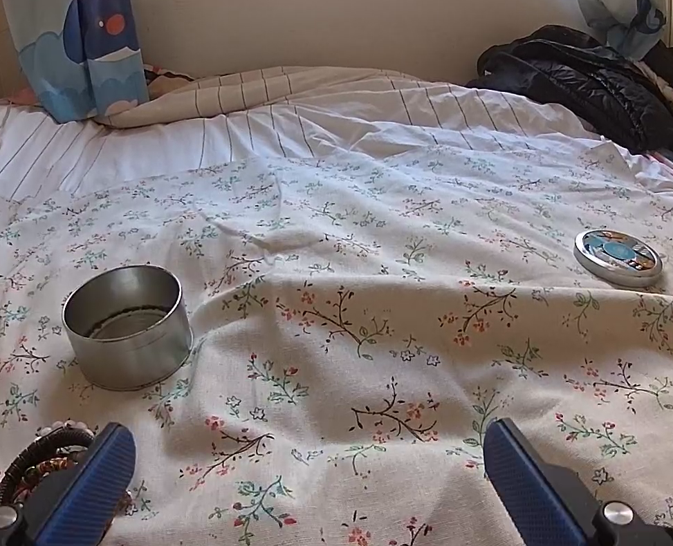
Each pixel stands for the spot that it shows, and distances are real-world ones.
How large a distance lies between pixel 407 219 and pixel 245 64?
34.77 inches

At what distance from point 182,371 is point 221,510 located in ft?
0.47

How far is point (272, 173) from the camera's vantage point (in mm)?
576

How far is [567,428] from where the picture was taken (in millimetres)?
210

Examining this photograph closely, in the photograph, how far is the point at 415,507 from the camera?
17.6 centimetres

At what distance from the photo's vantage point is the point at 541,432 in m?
0.22

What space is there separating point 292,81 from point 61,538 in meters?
1.01

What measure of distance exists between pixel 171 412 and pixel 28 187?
669mm

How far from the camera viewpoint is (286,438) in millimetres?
239

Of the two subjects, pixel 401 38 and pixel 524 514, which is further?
pixel 401 38

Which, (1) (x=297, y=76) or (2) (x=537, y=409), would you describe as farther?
(1) (x=297, y=76)

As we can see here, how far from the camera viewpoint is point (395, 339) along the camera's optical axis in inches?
11.73

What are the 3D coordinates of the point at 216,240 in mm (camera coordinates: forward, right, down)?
(415, -120, -34)

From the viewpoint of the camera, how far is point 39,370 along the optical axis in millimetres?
276

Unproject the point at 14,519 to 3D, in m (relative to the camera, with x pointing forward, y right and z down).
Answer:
(0.054, -0.062, 0.046)

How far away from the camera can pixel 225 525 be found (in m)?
0.16

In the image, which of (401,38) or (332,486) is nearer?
(332,486)

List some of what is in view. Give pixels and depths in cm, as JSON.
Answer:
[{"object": "dark jacket", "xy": [583, 88], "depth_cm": 75.9}]
